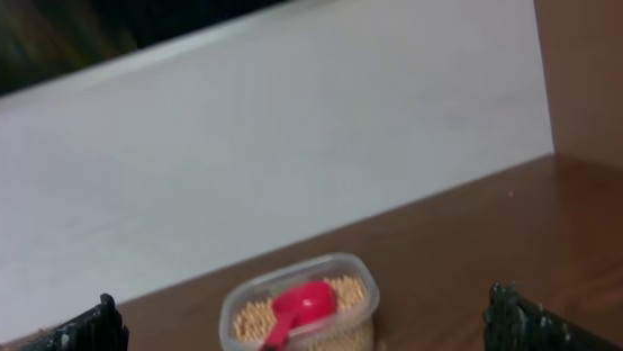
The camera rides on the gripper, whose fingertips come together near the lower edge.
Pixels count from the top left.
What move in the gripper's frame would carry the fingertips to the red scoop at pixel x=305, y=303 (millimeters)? 8 mm right, 166 mm down and 209 mm forward
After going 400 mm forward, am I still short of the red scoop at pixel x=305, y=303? no
